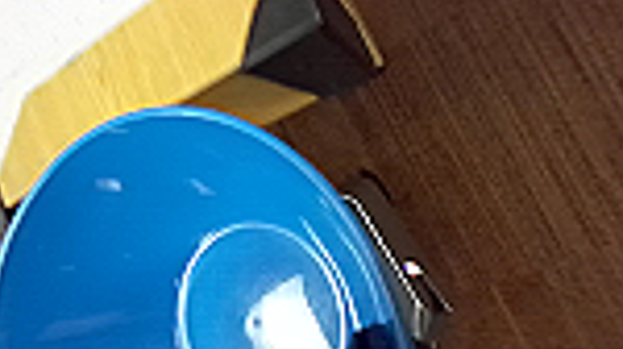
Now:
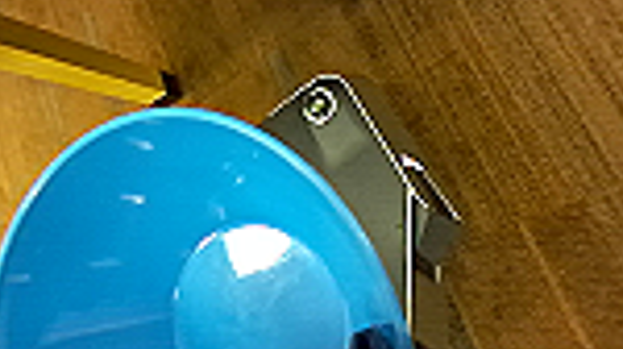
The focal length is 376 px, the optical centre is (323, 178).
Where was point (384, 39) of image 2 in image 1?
[376, 124]
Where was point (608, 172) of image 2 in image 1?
[559, 250]
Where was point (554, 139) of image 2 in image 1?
[519, 220]
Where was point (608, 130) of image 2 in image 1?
[560, 217]
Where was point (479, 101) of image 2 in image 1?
[459, 186]
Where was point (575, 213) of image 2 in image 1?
[534, 280]
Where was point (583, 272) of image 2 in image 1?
[539, 324]
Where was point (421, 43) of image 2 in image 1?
[410, 132]
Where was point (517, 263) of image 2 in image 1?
[489, 317]
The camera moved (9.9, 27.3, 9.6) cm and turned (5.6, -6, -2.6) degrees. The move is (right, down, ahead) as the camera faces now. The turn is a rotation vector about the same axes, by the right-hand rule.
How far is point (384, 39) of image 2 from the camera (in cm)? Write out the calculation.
Same point in image 1: (376, 124)
Lens distortion: small
Corrected for the turn = (376, 124) rotated by (-5.6, 6, 2.6) degrees = (418, 164)
Disparity in y = 164 − 39 = 125 px
Pixels from centre = 164 − 178 = -14 px
Depth = (focal length × move down − pixels from centre × move ahead) ÷ disparity = (376 × 27.3 − (-14) × 9.6) ÷ 125 = (10264.8 − (-134.4)) ÷ 125 = 10399.2 ÷ 125 = 83.2 cm
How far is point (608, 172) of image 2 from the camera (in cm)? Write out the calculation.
Same point in image 1: (559, 250)
Lens distortion: small
Corrected for the turn = (559, 250) rotated by (-5.6, 6, 2.6) degrees = (621, 309)
Disparity in y = 309 − 172 = 137 px
Pixels from centre = 309 − 178 = 131 px
Depth = (focal length × move down − pixels from centre × move ahead) ÷ disparity = (376 × 27.3 − 131 × 9.6) ÷ 137 = (10264.8 − 1257.6) ÷ 137 = 9007.2 ÷ 137 = 65.7 cm
